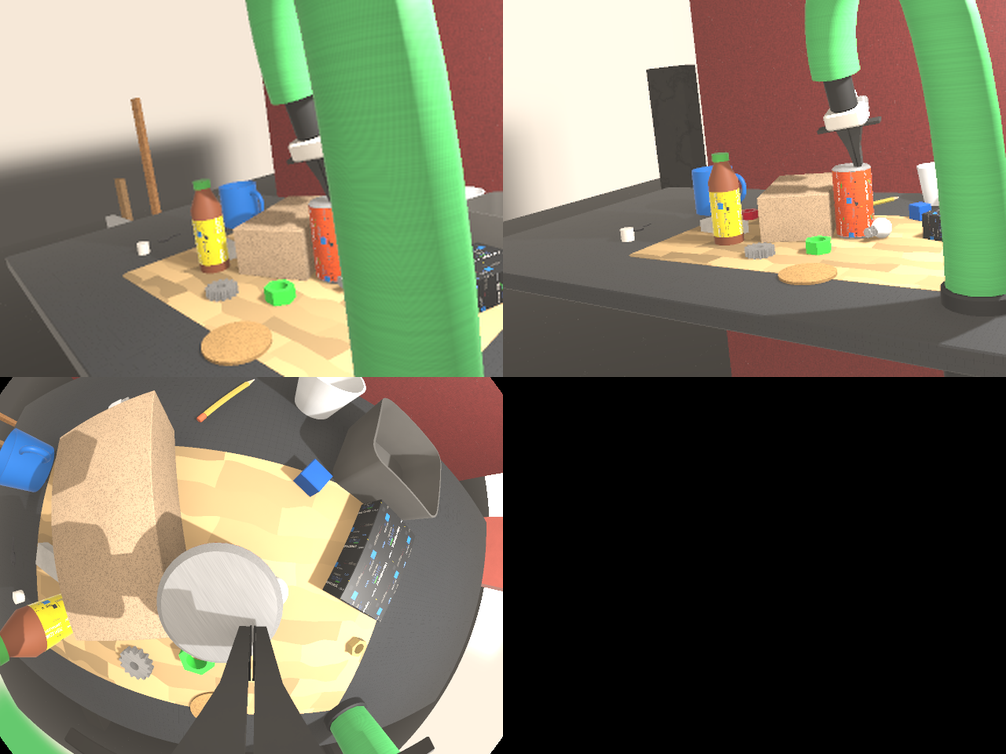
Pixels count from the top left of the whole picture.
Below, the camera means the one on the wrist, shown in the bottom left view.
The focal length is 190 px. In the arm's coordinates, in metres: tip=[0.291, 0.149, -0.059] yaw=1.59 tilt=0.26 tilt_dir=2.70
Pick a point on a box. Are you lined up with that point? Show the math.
Box: at (116, 520)
Where the gripper would land: (252, 633)
Error right in the image ~ -0.099 m
Error up in the image ~ 0.064 m
Image right, in the arm's axes = (cos(yaw), sin(yaw)) = (cos(1.59), sin(1.59)) = (-0.019, 1.000)
Image up, in the arm's axes = (-sin(yaw), cos(yaw)) = (-1.000, -0.019)
Move = error right * image right + error up * image up = -0.099 * (-0.019, 1.000) + 0.064 * (-1.000, -0.019) = (-0.062, -0.100) m
Target = tip + move = (0.291, 0.149) + (-0.062, -0.100) = (0.229, 0.049) m
Length of the move = sqrt((-0.062)**2 + (-0.100)**2) = 0.118 m
Lined up (within 0.02 m)? 0.118 >= 0.02, so no
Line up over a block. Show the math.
Block: at (312, 478)
Where the gripper would land: (252, 633)
Error right in the image ~ 0.073 m
Error up in the image ~ 0.118 m
Image right, in the arm's axes = (cos(yaw), sin(yaw)) = (cos(1.59), sin(1.59)) = (-0.019, 1.000)
Image up, in the arm's axes = (-sin(yaw), cos(yaw)) = (-1.000, -0.019)
Move = error right * image right + error up * image up = 0.073 * (-0.019, 1.000) + 0.118 * (-1.000, -0.019) = (-0.119, 0.071) m
Target = tip + move = (0.291, 0.149) + (-0.119, 0.071) = (0.172, 0.220) m
Length of the move = sqrt((-0.119)**2 + 0.071**2) = 0.139 m
Lined up to begin with (within 0.02 m)? 0.139 >= 0.02, so no
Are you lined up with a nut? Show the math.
Nut: at (195, 663)
Where the gripper would land: (252, 633)
Error right in the image ~ -0.057 m
Error up in the image ~ -0.100 m
Image right, in the arm's axes = (cos(yaw), sin(yaw)) = (cos(1.59), sin(1.59)) = (-0.019, 1.000)
Image up, in the arm's axes = (-sin(yaw), cos(yaw)) = (-1.000, -0.019)
Move = error right * image right + error up * image up = -0.057 * (-0.019, 1.000) + (-0.100) * (-1.000, -0.019) = (0.101, -0.055) m
Target = tip + move = (0.291, 0.149) + (0.101, -0.055) = (0.392, 0.094) m
Length of the move = sqrt(0.101**2 + (-0.055)**2) = 0.115 m
Lined up (within 0.02 m)? 0.115 >= 0.02, so no
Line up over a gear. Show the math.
Gear: at (139, 659)
Where the gripper would land: (252, 633)
Error right in the image ~ -0.134 m
Error up in the image ~ -0.100 m
Image right, in the arm's axes = (cos(yaw), sin(yaw)) = (cos(1.59), sin(1.59)) = (-0.019, 1.000)
Image up, in the arm's axes = (-sin(yaw), cos(yaw)) = (-1.000, -0.019)
Move = error right * image right + error up * image up = -0.134 * (-0.019, 1.000) + (-0.100) * (-1.000, -0.019) = (0.103, -0.132) m
Target = tip + move = (0.291, 0.149) + (0.103, -0.132) = (0.394, 0.017) m
Length of the move = sqrt(0.103**2 + (-0.132)**2) = 0.167 m
Lined up to begin with (within 0.02 m)? 0.167 >= 0.02, so no
